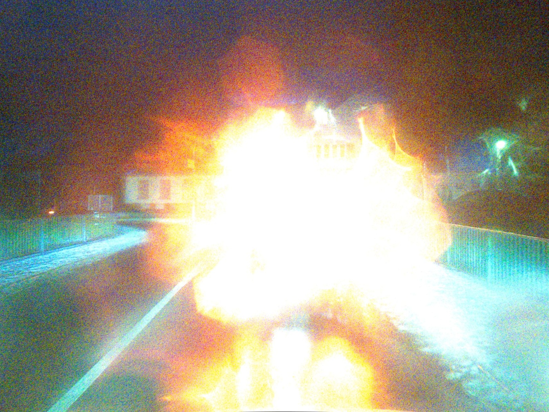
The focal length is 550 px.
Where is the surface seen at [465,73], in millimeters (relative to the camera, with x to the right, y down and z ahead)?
(5496, -3630, 15830)

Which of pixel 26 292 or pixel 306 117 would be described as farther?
pixel 306 117

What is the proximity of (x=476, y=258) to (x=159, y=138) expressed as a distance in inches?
2645

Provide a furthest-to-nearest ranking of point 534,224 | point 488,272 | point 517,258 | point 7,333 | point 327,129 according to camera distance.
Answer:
point 327,129 > point 534,224 > point 488,272 > point 517,258 > point 7,333

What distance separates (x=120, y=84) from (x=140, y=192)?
2952cm

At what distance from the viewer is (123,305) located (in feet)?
26.8

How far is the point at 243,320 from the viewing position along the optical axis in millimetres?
7844

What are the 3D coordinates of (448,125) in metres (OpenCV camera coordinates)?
(6.26, -2.76, 19.80)

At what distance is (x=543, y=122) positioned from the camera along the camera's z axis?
45.9 ft

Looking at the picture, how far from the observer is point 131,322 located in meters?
6.94

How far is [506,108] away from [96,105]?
222 ft

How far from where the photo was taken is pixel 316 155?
53349mm

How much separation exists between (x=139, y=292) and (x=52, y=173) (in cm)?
6272

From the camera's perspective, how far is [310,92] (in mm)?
55731

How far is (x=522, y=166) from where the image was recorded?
1771 cm

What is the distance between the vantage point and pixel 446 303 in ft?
25.3

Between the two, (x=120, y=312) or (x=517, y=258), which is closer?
(x=120, y=312)

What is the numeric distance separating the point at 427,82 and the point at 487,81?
266cm

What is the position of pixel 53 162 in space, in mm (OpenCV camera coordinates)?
(-26983, -5066, 67905)

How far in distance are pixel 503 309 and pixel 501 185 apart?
9271mm

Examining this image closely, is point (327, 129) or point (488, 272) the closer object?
point (488, 272)

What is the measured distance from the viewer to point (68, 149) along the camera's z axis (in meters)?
69.1

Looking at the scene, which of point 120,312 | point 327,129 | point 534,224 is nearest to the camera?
point 120,312
